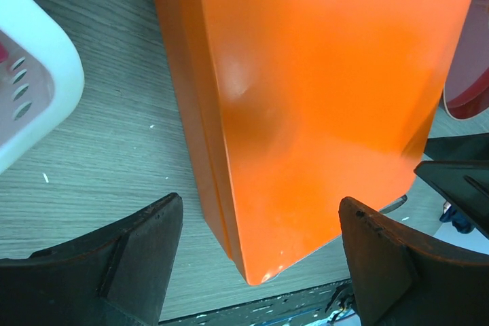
Camera distance of the white basket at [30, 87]? Use a full sentence.
Answer:
The white basket lies at roughly 10.2 centimeters from the camera.
Camera distance of the orange box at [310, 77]? Use a full sentence.
Answer:
The orange box lies at roughly 15.1 centimeters from the camera.
Does the white basket appear on the left or right relative to the tool tip? Use a full sentence.
Answer:
In the photo, the white basket is found to the left of the gripper.
Compute the lateral displacement of the orange box from the center of the fingertips. Use a full sentence.
Answer:
Relative to the jaws, the side-to-side position of the orange box is 2.6 centimeters to the right.
